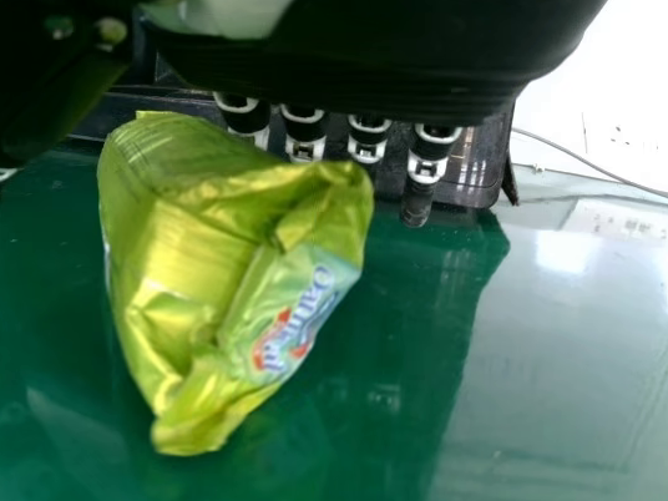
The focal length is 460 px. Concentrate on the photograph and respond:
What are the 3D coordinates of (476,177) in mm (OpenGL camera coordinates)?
(74, 37, -228)

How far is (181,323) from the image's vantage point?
0.247 feet

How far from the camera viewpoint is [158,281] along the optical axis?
0.074 m

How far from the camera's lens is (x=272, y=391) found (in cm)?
8.8

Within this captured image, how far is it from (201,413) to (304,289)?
0.030m

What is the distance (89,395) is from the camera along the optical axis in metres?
0.084

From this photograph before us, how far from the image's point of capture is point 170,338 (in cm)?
7.4

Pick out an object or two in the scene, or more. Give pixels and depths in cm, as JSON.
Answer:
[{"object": "packet", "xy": [206, 271], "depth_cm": 7.7}]

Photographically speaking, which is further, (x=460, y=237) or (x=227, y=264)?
(x=460, y=237)

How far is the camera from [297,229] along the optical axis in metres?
0.078

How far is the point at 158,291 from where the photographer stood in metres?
0.074

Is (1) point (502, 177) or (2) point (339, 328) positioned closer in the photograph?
(2) point (339, 328)

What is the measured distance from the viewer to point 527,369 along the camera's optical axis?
0.373 feet

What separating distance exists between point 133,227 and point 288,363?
0.131 ft

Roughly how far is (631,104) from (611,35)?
3.89 inches

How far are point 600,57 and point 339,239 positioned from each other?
60.2cm

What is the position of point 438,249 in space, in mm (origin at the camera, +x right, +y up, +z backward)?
(47, 0, -203)

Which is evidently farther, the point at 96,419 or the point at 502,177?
the point at 502,177
